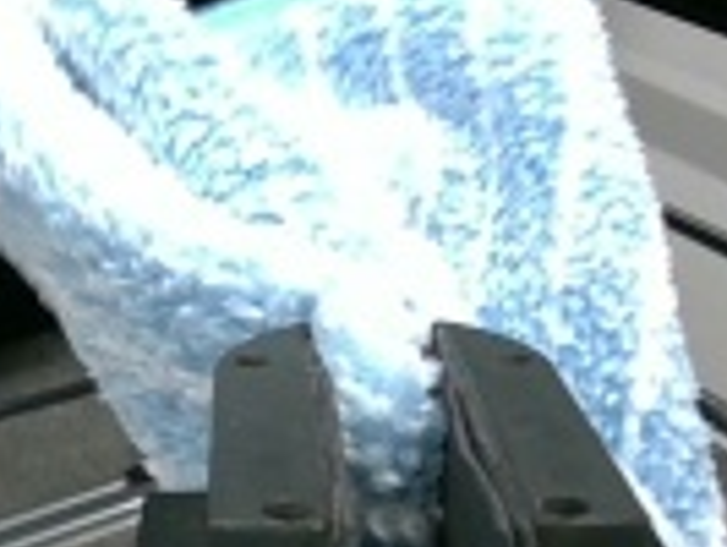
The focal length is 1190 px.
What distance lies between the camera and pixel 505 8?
133mm

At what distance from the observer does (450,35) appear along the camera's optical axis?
0.441 ft

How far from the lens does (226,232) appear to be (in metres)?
0.113

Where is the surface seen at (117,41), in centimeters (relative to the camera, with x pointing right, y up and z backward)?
(-3.2, 3.0, -15.6)

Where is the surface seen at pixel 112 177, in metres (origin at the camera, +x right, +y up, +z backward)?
(-0.027, 0.010, -0.127)

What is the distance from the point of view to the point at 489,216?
121mm

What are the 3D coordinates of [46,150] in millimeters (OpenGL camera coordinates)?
(-36, 14, -135)

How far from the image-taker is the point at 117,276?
118 millimetres

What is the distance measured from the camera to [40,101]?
142mm

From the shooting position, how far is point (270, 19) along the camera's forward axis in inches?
5.66

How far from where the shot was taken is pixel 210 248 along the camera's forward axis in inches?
4.36

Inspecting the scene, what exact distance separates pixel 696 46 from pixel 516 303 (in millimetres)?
1478

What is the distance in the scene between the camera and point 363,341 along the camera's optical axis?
9.8cm
